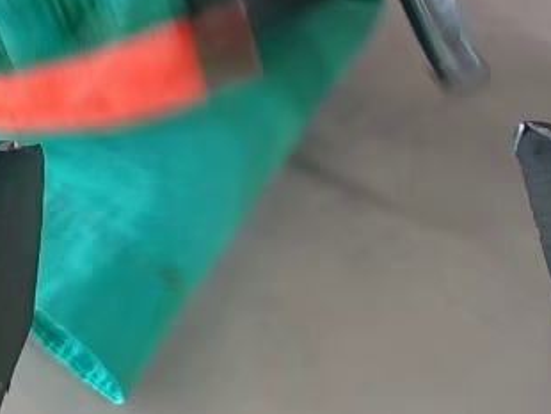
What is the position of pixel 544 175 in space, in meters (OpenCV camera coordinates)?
(0.036, -0.005, 0.098)

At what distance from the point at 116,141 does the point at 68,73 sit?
0.065 ft

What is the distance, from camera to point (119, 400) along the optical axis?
0.151 metres

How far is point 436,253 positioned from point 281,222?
0.157 ft

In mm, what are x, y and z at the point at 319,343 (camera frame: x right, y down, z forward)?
(10, 33, 179)

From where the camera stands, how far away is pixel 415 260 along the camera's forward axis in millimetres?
207

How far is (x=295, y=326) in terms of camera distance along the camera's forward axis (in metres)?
0.179

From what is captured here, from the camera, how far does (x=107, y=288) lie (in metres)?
0.154

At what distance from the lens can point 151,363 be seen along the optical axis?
16.0 cm

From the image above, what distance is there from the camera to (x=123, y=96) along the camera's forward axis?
0.516ft

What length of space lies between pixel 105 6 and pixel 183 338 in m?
0.081

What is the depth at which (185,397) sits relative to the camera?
0.518ft

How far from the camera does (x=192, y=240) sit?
0.543ft

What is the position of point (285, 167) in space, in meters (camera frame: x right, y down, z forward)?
(0.003, -0.012, 0.209)

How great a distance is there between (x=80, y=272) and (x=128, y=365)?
0.073 feet

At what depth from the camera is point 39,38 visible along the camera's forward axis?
6.40 inches
